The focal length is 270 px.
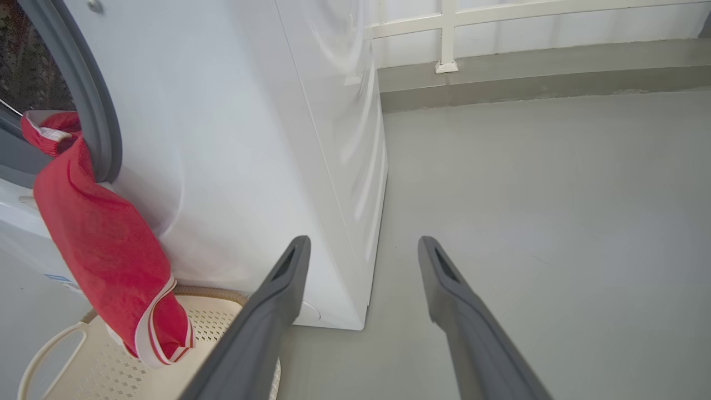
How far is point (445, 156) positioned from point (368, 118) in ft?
0.975

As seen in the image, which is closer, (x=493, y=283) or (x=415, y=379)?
(x=415, y=379)

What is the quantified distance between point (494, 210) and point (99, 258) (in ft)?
1.850

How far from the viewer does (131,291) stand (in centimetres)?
26.1

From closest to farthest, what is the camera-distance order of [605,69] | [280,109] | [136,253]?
1. [280,109]
2. [136,253]
3. [605,69]

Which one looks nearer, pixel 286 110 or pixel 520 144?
pixel 286 110

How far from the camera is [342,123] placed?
29.7 cm

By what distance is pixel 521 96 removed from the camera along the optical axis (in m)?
0.759

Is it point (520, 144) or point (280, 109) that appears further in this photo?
point (520, 144)

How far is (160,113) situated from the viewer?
188 millimetres

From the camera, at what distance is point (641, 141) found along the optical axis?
554mm

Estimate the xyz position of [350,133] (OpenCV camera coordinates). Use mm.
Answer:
(-6, -77, 324)

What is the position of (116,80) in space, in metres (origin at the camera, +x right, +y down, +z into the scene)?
(-0.164, -0.081, 0.182)

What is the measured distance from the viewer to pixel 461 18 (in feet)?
2.473

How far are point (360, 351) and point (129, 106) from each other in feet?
1.245

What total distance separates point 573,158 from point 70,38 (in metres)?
0.755

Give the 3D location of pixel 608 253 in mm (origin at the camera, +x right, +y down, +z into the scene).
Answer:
(388, 85, 406)

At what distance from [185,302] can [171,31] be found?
0.353m

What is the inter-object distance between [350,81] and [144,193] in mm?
252

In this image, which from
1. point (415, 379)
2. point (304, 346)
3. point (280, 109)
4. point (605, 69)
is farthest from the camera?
point (605, 69)

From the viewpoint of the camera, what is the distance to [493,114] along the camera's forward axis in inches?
29.14

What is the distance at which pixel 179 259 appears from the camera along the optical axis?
313 millimetres

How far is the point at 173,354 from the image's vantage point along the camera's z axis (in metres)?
0.303
